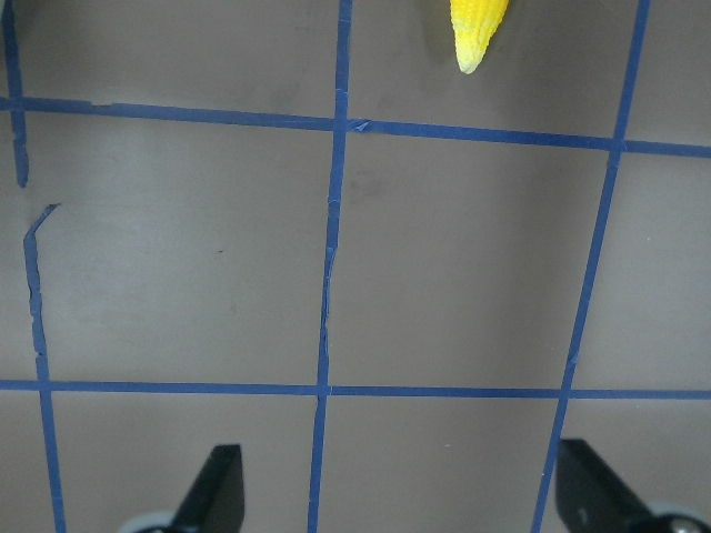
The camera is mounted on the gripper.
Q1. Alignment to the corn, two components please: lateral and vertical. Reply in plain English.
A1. You'd go 71 mm right and 212 mm up.

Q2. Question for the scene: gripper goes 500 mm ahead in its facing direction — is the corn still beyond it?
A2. No.

